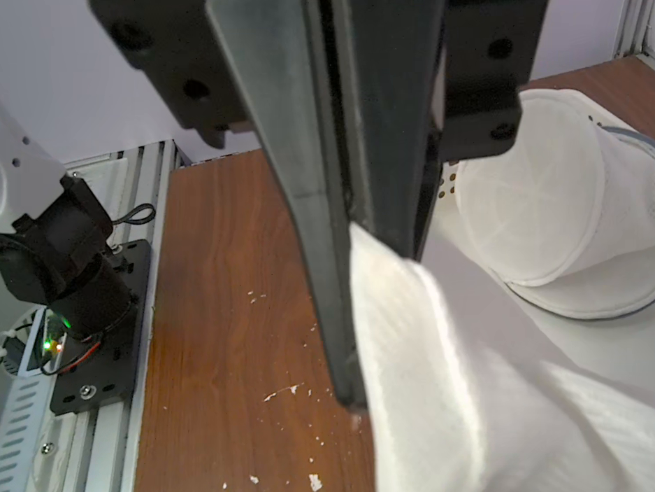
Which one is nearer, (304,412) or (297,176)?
(297,176)

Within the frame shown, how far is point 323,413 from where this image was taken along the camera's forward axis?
0.398 m

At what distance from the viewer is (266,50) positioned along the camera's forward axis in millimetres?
95

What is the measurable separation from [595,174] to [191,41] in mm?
326

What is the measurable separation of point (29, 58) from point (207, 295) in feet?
1.242

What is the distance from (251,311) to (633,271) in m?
0.369

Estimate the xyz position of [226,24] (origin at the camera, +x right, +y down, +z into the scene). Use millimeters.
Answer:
(-18, -38, 96)

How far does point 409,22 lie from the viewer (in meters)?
0.091

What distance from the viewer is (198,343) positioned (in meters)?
0.486

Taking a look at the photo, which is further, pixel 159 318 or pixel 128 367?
pixel 159 318

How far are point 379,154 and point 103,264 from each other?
47.2 cm

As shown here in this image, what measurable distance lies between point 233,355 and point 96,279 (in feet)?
0.486

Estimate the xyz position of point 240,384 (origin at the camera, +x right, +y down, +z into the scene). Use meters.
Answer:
(-0.077, 0.122, 0.440)

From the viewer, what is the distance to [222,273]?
0.550m

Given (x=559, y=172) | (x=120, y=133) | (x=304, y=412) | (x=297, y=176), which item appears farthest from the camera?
(x=120, y=133)

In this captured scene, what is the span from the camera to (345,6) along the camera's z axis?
0.304 ft

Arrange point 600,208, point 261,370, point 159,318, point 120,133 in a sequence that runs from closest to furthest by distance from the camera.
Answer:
point 600,208 → point 261,370 → point 159,318 → point 120,133

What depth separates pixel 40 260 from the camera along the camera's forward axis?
0.425 metres

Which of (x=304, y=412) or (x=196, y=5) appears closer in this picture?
(x=196, y=5)

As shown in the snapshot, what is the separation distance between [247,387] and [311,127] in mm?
380

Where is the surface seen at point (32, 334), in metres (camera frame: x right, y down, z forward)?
(-0.303, 0.089, 0.530)

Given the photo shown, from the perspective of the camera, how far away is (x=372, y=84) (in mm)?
91

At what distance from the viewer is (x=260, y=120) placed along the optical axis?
94 millimetres
